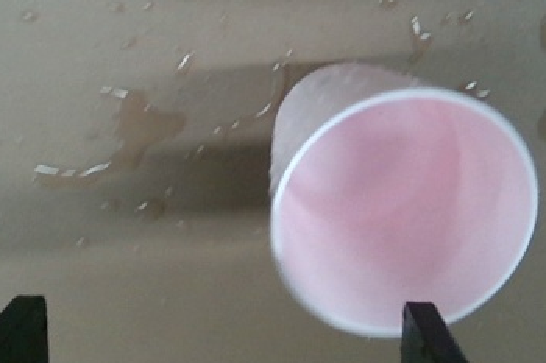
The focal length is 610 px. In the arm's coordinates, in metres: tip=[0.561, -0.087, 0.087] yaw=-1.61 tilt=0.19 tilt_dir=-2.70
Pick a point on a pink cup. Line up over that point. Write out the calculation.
Pink cup: at (406, 197)
Going straight down, the gripper lands at: (219, 197)
Offset right in the picture ≈ 0.074 m
Offset up in the picture ≈ 0.006 m
Picture right, in the arm's axes = (cos(yaw), sin(yaw)) = (cos(-1.61), sin(-1.61)) = (-0.039, -0.999)
Picture up, in the arm's axes = (-sin(yaw), cos(yaw)) = (0.999, -0.039)
Move = offset right * picture right + offset up * picture up = 0.074 * (-0.039, -0.999) + 0.006 * (0.999, -0.039) = (0.003, -0.074) m
New position = tip + move = (0.561, -0.087) + (0.003, -0.074) = (0.564, -0.161) m
Length of the move = sqrt(0.003^2 + (-0.074)^2) = 0.074 m
Already lined up (within 0.02 m)? 0.074 >= 0.02, so no
